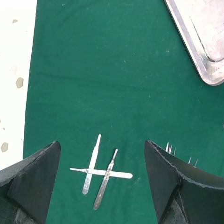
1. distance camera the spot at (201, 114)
Approx. 37.4 cm
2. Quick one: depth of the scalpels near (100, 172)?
Approx. 35.7 cm
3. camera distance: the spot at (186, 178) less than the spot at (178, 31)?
Yes
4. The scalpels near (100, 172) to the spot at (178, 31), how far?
Approx. 30.7 cm
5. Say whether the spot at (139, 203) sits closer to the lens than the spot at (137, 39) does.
No
